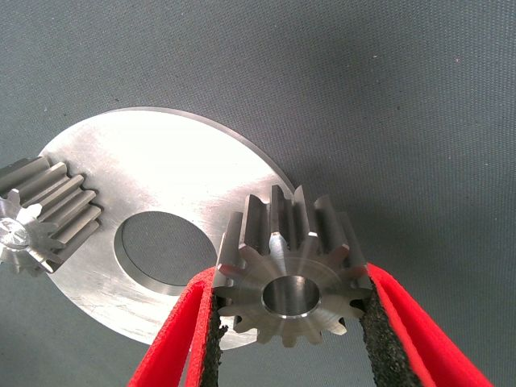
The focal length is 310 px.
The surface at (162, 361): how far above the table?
7.9 cm

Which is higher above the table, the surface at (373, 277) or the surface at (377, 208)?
the surface at (373, 277)

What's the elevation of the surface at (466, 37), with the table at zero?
0.0 cm

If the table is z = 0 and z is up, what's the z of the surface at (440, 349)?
7.4 cm

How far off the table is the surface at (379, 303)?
6.2 cm

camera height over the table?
11.9 cm

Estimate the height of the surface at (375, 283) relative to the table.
5.6 cm

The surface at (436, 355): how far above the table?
7.4 cm

